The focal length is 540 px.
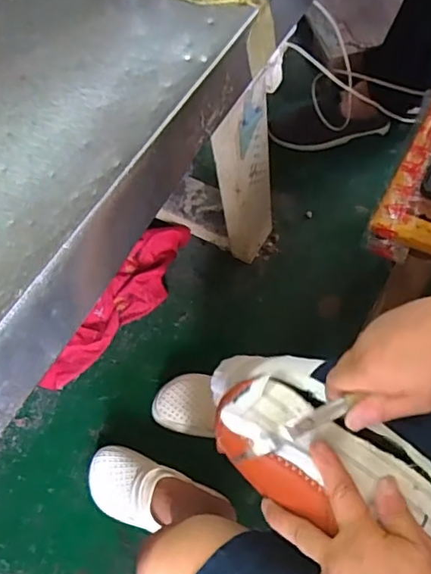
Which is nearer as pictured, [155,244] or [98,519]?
[98,519]

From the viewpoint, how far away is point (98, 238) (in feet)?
1.29

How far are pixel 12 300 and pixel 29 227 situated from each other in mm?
58

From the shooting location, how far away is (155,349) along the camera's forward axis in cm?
110.5

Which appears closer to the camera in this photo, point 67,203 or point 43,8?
point 67,203

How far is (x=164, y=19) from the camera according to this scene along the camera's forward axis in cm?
47.8

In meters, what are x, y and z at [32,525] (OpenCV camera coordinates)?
(-0.328, 0.429, 0.972)

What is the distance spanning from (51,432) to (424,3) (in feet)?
3.21

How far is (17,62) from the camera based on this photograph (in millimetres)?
465

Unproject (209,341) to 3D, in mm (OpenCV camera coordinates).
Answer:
(-11, 114, 1117)

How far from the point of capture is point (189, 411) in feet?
3.15

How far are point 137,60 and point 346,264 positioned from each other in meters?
0.84

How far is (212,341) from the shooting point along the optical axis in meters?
1.12

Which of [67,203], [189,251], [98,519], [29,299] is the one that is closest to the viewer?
[29,299]

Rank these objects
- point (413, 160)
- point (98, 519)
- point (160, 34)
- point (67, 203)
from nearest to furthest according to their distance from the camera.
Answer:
point (67, 203), point (160, 34), point (413, 160), point (98, 519)

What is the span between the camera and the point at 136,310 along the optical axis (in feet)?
3.74

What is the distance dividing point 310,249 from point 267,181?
0.26m

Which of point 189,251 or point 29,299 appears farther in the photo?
point 189,251

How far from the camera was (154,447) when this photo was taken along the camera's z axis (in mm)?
1029

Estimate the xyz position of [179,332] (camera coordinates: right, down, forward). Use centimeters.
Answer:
(-7.4, 9.4, 112.5)

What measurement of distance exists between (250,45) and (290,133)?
943 mm

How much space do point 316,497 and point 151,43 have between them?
388 millimetres

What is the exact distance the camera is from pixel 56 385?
3.560 ft
